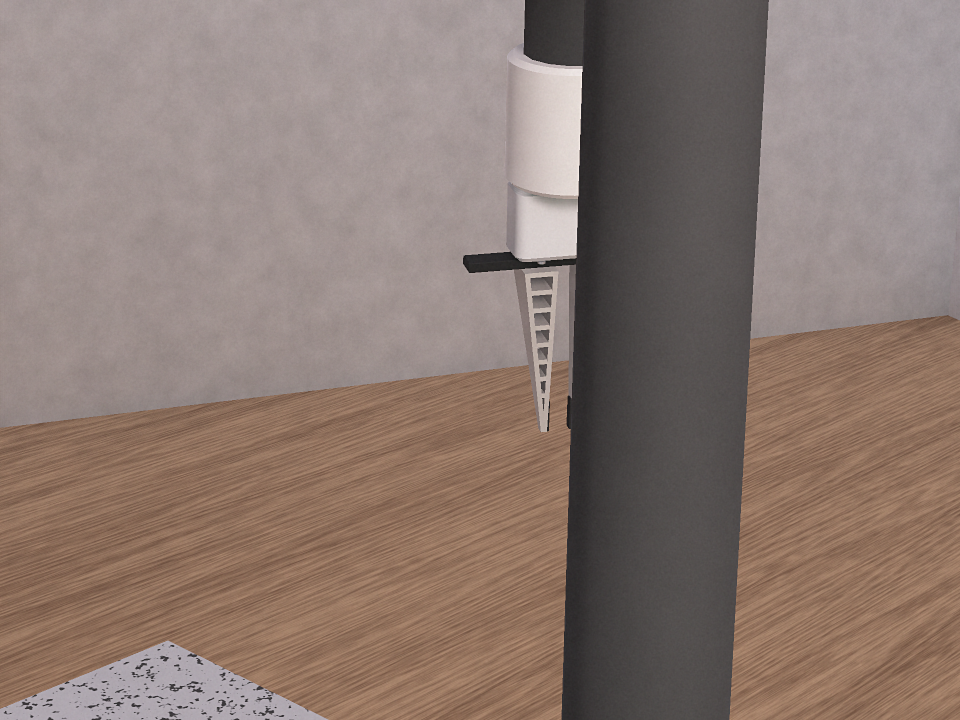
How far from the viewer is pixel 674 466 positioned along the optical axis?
567 mm

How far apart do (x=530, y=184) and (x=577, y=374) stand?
488mm

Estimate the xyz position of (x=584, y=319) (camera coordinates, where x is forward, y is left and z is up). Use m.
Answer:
(0.572, -0.031, 0.012)

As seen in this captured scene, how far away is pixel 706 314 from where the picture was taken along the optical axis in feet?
1.83

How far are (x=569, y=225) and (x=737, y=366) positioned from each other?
1.701 ft

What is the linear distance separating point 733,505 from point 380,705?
1.99 metres

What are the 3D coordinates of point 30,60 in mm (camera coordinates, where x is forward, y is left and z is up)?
(3327, 786, 523)

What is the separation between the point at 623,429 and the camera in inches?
22.30

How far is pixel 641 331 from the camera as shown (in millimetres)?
558

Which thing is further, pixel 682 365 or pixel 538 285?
pixel 538 285

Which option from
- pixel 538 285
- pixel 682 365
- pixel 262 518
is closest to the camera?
pixel 682 365

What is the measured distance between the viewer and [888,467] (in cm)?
339.8

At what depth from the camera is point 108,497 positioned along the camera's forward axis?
3.19 m

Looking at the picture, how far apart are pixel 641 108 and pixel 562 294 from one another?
3359 mm

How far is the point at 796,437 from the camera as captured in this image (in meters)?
3.54

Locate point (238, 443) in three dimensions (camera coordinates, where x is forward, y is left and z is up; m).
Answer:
(3.446, 0.437, -0.151)

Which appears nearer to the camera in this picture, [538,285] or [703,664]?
[703,664]

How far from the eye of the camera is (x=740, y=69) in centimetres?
54.5

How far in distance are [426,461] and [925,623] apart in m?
0.97

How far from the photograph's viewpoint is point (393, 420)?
11.744 ft

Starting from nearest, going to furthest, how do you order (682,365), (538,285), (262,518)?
(682,365) < (538,285) < (262,518)

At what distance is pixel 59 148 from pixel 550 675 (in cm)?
140.7

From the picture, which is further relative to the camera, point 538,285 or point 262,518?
point 262,518
